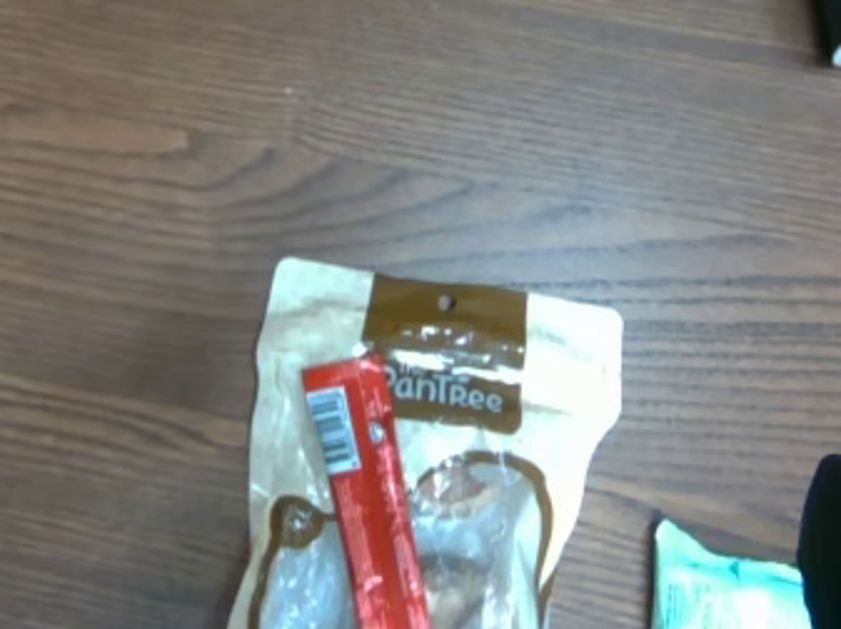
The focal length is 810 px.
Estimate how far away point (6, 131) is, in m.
0.375
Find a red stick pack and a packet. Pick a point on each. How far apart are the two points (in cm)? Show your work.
Red stick pack: pixel (348, 403), depth ≈ 32.4 cm
Packet: pixel (502, 358), depth ≈ 34.1 cm
Offset across the image ≈ 6.6 cm
Depth offset = 34.1 - 32.4 = 1.7 cm
Total distance = √(offset across the image² + depth offset²) = √(6.6² + 1.7²) = 6.8 cm
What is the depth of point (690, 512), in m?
0.350
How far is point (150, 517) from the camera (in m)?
0.346
